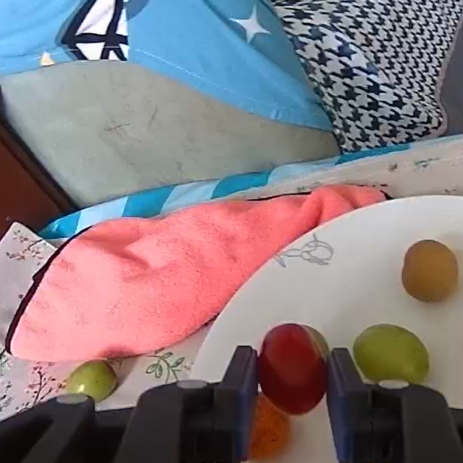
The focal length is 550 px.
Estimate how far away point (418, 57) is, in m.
0.638
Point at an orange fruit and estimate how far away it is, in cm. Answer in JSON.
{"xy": [268, 439], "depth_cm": 22.7}
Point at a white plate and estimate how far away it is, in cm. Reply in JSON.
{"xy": [338, 282], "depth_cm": 29.5}
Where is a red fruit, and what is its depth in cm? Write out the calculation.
Position in the image: (293, 375)
Edge pixels: (292, 324), (292, 413)
Size in pixels = 413 − 324 = 89 px
True size ≈ 2.3 cm
Distance from the camera = focal length × true size / size in pixels = 550 × 2.3 / 89 = 14.2 cm
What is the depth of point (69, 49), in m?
0.406
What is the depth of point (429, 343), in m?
0.246
